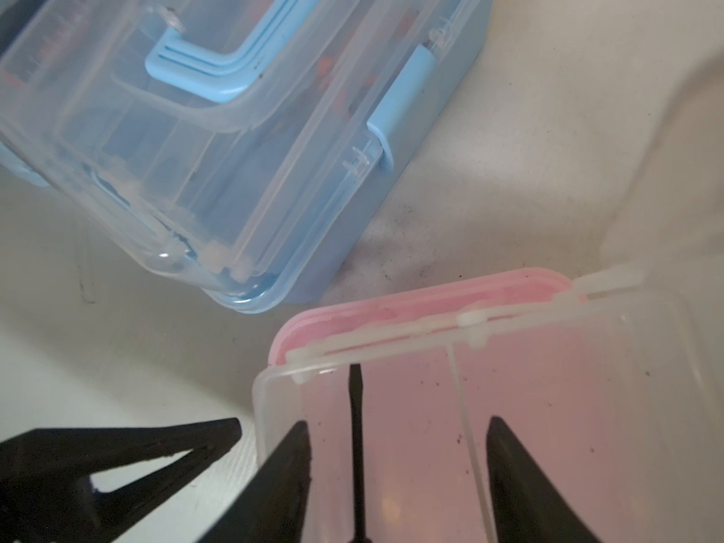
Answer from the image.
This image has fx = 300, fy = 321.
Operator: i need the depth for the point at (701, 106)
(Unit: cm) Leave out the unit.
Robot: 19.4
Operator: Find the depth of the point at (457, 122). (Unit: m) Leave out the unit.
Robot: 0.228
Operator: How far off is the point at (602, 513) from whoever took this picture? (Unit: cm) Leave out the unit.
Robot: 16.9
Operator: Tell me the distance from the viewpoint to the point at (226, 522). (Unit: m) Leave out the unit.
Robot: 0.063
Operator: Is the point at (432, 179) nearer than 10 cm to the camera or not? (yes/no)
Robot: no
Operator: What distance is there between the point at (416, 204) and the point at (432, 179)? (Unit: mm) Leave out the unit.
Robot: 22
